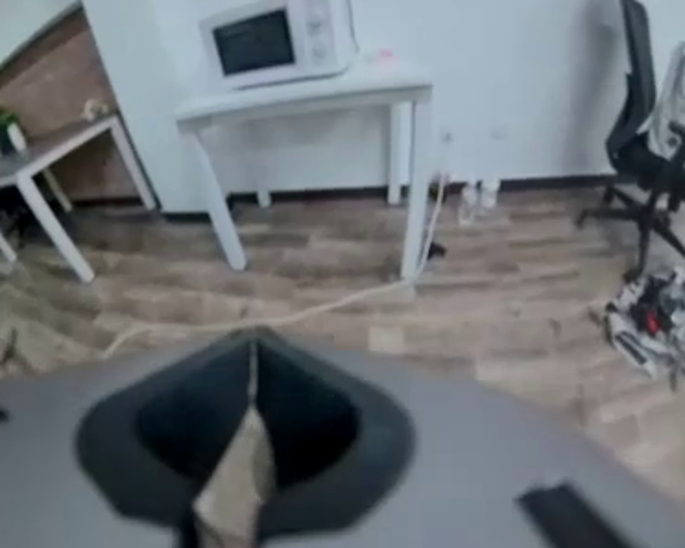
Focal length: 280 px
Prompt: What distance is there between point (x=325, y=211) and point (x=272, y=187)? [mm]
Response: 337 millimetres

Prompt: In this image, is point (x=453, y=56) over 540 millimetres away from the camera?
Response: Yes

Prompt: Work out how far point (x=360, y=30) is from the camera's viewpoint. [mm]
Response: 882 millimetres

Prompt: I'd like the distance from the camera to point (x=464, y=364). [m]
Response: 0.914 metres

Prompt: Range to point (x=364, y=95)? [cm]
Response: 63.1 centimetres

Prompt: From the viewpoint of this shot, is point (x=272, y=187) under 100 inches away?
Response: Yes

